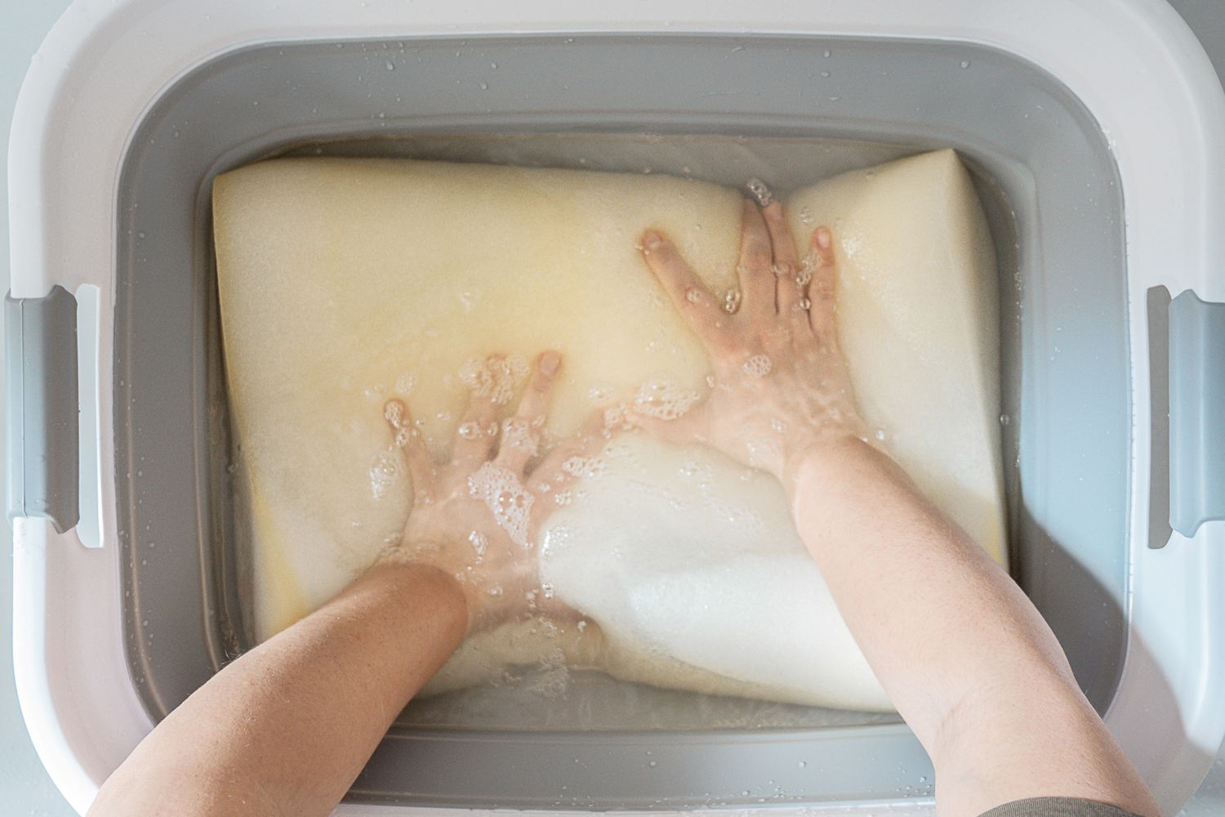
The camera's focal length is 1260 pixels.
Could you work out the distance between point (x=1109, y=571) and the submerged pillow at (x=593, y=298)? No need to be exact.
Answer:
34 centimeters
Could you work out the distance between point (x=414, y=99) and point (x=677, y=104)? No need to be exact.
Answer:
15 centimeters
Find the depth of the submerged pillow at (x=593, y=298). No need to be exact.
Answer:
78 centimeters
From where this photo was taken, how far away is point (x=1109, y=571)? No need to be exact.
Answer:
72 centimeters
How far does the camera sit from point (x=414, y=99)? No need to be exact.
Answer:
72 centimeters
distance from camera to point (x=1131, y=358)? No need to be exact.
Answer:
70 centimeters
